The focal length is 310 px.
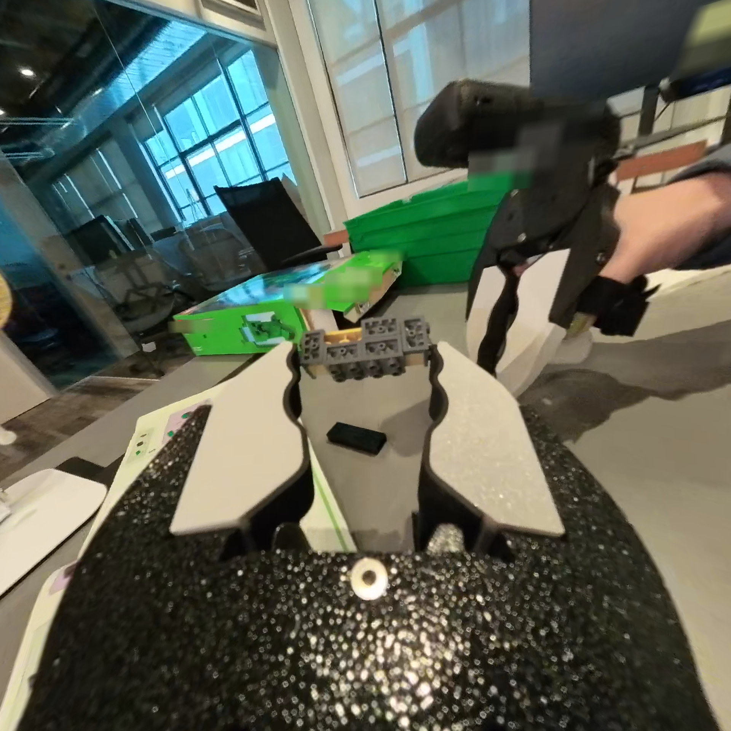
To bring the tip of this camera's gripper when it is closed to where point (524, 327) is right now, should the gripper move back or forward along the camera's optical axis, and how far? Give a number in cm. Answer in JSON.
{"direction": "forward", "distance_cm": 3.4}

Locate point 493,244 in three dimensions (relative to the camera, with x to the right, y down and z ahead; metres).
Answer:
(0.091, -0.085, 0.217)

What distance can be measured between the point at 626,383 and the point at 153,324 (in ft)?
10.602

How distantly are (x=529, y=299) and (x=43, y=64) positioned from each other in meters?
5.584

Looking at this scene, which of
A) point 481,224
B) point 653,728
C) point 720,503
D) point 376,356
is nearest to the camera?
point 653,728

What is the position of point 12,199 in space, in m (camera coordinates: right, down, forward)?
(-2.596, -1.219, 2.254)

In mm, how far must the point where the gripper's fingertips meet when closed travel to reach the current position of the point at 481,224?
369

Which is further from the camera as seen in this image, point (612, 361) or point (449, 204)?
point (449, 204)

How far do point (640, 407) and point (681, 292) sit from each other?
0.190 metres

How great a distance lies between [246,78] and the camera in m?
3.724

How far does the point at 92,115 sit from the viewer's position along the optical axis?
3.831 m

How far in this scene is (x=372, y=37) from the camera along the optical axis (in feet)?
10.584

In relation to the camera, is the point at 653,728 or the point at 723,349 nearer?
the point at 653,728

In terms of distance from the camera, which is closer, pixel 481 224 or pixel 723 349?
pixel 723 349

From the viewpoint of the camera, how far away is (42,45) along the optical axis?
9.896 ft

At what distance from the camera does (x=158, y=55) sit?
3.342 m

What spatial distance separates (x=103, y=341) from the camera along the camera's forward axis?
10.583 ft

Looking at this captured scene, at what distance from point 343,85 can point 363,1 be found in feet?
2.206

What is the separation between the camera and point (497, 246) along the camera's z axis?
21.4cm

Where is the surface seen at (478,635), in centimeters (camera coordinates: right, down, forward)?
(1.6, 3.9, 4.4)

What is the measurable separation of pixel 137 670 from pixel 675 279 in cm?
45.3

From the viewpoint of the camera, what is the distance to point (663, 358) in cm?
23.1

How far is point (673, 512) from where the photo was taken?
0.475 feet

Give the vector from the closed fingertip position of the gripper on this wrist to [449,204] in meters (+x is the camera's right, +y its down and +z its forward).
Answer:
(0.117, -0.215, 0.283)

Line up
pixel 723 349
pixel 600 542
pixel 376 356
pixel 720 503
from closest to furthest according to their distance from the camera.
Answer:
pixel 600 542 < pixel 376 356 < pixel 720 503 < pixel 723 349

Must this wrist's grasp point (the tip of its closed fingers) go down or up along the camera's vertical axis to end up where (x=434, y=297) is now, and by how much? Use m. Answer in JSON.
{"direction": "up", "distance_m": 0.094}

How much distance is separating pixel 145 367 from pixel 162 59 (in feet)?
11.397
